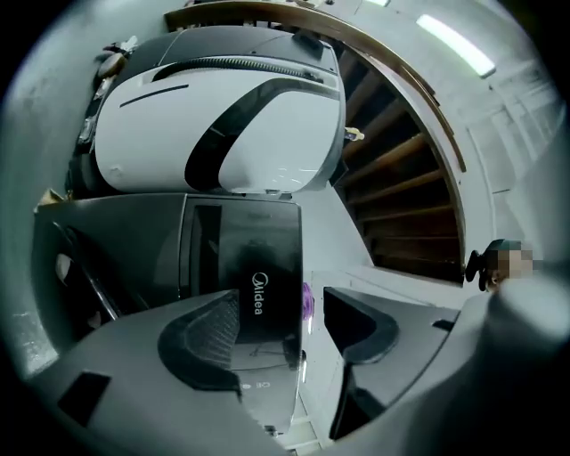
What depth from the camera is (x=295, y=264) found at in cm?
14.4

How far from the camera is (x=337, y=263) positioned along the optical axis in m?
1.750

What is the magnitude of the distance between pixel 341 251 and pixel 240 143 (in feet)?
5.891

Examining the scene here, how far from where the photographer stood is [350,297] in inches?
2.70

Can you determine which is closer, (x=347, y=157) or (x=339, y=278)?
(x=347, y=157)

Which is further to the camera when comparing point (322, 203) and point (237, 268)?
point (322, 203)

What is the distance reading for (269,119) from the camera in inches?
11.22

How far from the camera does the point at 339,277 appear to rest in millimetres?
2717

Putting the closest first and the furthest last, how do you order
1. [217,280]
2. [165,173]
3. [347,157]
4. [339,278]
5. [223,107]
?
[217,280] < [223,107] < [165,173] < [347,157] < [339,278]

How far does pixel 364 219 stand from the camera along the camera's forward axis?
5.110 ft

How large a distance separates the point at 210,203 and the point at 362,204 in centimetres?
184.3

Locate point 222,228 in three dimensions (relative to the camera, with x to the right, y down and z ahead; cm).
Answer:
(-6.4, 0.3, 13.0)

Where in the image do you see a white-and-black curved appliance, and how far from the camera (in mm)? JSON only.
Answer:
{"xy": [223, 124], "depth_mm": 264}

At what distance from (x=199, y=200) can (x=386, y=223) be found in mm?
1800

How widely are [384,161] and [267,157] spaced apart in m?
1.200

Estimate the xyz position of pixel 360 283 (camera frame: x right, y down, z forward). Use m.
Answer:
(1.366, 1.054, 2.132)

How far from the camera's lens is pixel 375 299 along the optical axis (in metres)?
0.059

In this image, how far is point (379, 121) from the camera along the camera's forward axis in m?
0.773
